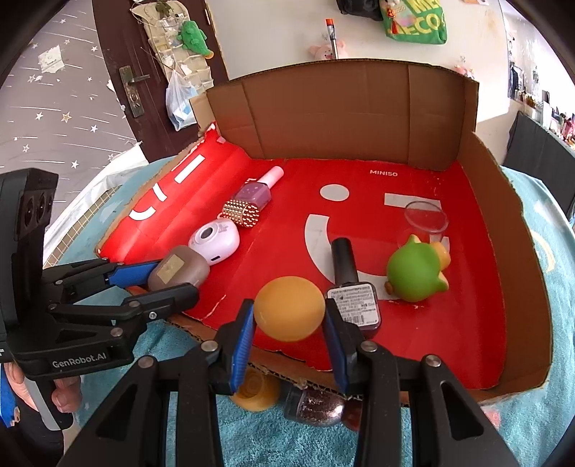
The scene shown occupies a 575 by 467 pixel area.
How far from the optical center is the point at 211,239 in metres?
0.186

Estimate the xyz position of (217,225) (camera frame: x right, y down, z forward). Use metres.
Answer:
(-0.065, -0.022, 0.195)

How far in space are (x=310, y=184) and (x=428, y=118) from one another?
0.560 ft

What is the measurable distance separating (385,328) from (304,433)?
8.8cm

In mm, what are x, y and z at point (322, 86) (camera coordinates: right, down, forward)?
(41, -194, 207)

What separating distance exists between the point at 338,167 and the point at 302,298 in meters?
0.215

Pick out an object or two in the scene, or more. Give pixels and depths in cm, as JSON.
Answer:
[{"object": "green toy", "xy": [417, 275], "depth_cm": 12.2}, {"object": "orange ball", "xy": [290, 308], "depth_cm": 10.6}, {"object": "dark bottle", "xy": [350, 288], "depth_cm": 13.5}, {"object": "yellow cup", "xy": [256, 391], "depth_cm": 11.1}]

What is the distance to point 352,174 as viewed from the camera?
25.4cm

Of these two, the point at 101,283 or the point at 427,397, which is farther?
the point at 101,283

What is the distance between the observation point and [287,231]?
20.8 cm

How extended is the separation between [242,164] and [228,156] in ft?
0.080

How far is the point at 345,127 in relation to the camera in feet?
0.791

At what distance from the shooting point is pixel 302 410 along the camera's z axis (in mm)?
93

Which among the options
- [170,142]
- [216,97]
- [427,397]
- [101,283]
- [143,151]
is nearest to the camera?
[427,397]

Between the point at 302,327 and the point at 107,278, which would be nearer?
the point at 302,327

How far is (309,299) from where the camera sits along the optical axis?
0.361ft

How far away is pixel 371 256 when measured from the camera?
173mm

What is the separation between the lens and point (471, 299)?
11.9 centimetres
